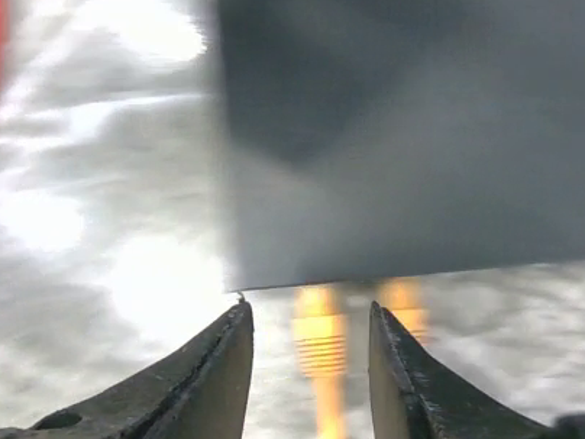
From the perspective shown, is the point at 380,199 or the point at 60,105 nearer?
the point at 380,199

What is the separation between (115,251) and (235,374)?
11.4 cm

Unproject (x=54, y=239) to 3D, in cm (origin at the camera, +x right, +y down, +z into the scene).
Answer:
(-9.1, 0.8, 22.3)

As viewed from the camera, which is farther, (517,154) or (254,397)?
(254,397)

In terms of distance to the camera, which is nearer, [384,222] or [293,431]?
[384,222]

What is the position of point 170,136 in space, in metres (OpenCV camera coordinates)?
(-0.045, -0.031, 0.218)

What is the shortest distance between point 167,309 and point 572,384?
0.156 meters

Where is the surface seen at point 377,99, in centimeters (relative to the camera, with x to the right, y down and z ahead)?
(2.7, -3.8, 18.4)

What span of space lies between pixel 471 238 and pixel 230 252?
8.0 centimetres

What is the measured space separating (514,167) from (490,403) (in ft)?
0.379

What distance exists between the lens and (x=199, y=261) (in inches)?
8.57

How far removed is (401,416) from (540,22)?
0.494 ft

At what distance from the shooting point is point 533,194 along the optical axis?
17.9 cm

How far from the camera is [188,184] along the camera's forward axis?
218 mm

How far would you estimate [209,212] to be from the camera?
217mm

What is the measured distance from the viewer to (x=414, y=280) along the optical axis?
20.9 cm

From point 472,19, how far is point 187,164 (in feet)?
0.367

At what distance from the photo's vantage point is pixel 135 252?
220 millimetres

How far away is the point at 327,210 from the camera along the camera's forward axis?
18.7cm

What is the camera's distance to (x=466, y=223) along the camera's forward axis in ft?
0.596

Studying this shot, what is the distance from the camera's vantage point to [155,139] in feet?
0.717
